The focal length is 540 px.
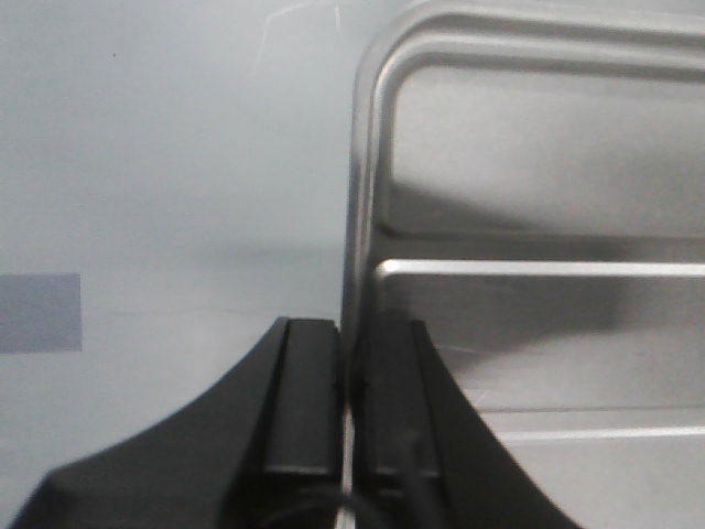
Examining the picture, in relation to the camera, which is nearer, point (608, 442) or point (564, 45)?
point (564, 45)

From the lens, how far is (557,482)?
0.481 ft

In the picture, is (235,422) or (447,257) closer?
(235,422)

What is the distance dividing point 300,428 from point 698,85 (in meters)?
0.121

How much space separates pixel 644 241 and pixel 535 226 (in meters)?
0.028

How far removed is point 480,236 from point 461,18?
0.162 feet

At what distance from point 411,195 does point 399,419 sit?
59 millimetres

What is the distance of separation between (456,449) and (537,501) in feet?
0.042

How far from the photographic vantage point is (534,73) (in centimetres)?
12.3

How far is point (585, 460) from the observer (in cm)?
14.6

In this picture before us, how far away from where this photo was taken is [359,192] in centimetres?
11.8

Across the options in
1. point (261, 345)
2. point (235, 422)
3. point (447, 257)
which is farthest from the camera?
point (447, 257)

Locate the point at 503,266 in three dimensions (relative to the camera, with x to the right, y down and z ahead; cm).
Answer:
(3.9, 0.6, 13.1)

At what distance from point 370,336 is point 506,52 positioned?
2.63 inches

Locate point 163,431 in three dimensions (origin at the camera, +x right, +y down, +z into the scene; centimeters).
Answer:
(-2.3, 2.5, 7.0)

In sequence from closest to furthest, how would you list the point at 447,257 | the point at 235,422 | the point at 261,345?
the point at 235,422, the point at 261,345, the point at 447,257

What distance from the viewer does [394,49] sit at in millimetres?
112

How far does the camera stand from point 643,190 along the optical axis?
0.433ft

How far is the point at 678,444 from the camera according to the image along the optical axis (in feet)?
0.485

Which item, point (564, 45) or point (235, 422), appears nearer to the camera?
point (235, 422)

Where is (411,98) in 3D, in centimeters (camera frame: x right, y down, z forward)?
(1.5, -3.1, 11.9)

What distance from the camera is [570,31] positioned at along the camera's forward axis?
0.371 ft

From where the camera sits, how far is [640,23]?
112 mm
